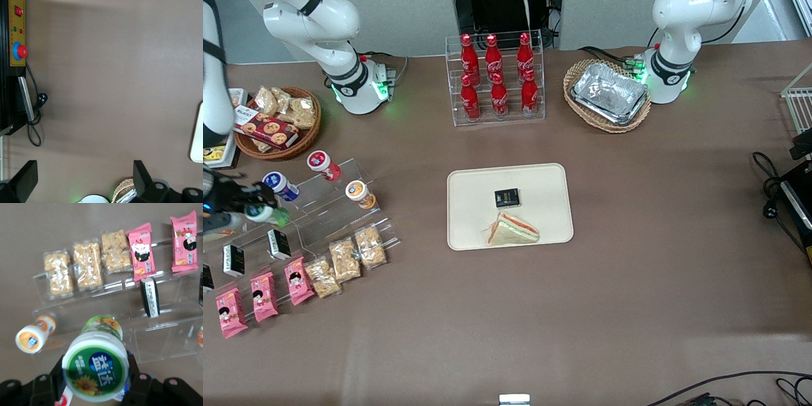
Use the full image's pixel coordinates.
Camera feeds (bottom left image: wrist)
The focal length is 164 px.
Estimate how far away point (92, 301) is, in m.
0.473
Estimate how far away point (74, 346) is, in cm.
12.5
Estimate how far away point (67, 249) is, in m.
0.442
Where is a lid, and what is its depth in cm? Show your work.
Location: (96, 372)
Endpoints: (67, 351), (127, 381)
Apparent size = sqrt((127 - 67)**2 + (381 - 351)**2) = 67 px
True size ~ 5.4 cm
Distance = focal length * true size / apparent size = 164 * 5.4 / 67 = 13.2 cm
